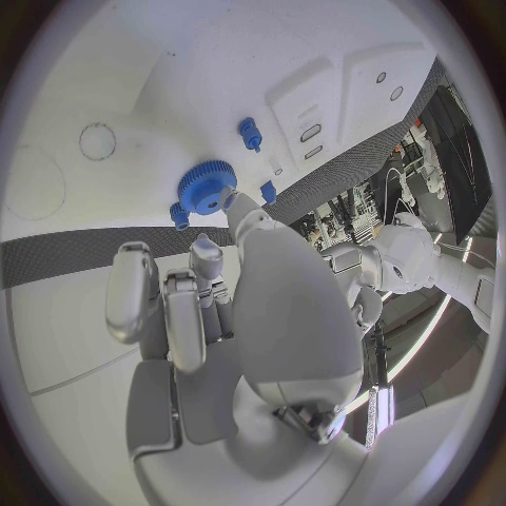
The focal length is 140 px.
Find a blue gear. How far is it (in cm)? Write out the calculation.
Location: (199, 190)
Endpoints: (188, 211), (224, 161)
Size in the image = sqrt((224 - 188)^2 + (211 - 161)^2) = 62 px
True size ≈ 5.5 cm
Depth = focal length * true size / size in the image = 140 * 5.5 / 62 = 12.4 cm
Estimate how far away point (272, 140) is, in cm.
12.5
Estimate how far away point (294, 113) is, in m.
0.094
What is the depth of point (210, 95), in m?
0.065
